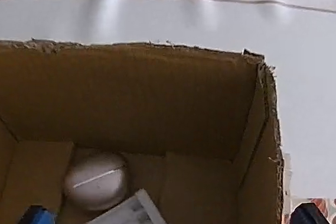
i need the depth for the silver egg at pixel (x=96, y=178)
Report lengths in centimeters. 30.6 centimeters
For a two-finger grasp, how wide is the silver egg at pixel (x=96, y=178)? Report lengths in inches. 2.2 inches
